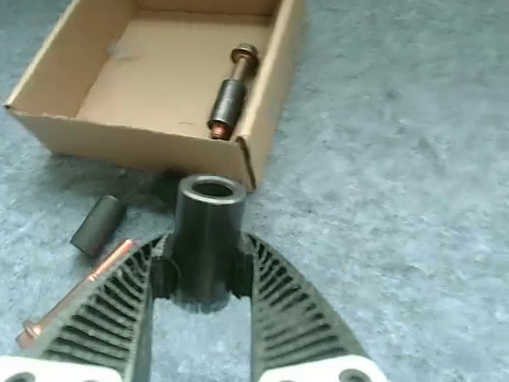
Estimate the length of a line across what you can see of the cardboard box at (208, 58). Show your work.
True size ~ 16.0 cm
Edges: (53, 29), (293, 75)
Size in pixels = sqrt((293 - 53)**2 + (75 - 29)**2) = 244 px
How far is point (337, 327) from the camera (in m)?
0.084
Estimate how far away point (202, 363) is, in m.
0.197
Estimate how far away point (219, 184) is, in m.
0.111
